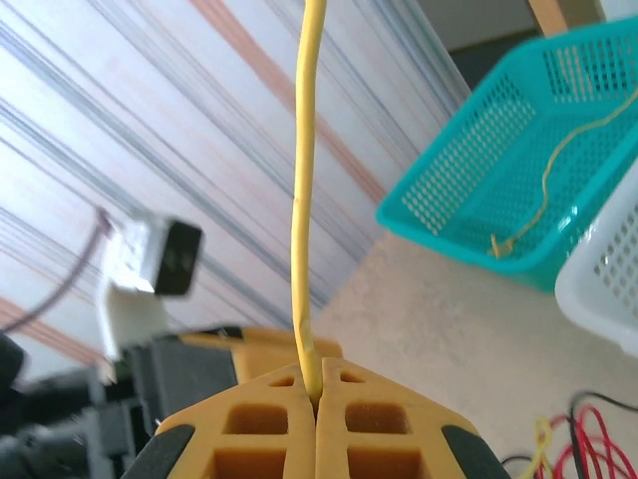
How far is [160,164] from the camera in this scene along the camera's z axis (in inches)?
23.26

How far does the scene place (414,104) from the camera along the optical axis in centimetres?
74.4

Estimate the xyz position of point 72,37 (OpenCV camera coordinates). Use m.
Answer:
(-0.322, -0.263, 0.512)

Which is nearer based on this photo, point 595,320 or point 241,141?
point 595,320

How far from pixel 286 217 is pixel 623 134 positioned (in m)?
0.492

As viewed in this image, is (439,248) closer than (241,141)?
Yes

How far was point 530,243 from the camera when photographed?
1.545 feet

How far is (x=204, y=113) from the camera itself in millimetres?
601

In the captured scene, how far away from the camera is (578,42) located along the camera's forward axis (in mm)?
504

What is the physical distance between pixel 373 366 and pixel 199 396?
0.412 metres

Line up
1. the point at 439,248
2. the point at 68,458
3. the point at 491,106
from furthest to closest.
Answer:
the point at 491,106 > the point at 439,248 > the point at 68,458

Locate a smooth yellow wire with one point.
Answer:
(302, 200)

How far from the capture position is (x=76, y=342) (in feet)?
1.965

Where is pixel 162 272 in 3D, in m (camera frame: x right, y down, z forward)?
(-0.078, 0.018, 0.199)

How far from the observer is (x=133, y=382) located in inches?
6.76

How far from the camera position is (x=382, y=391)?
7.6 centimetres

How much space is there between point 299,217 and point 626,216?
13.78 inches

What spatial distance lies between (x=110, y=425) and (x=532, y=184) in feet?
1.805
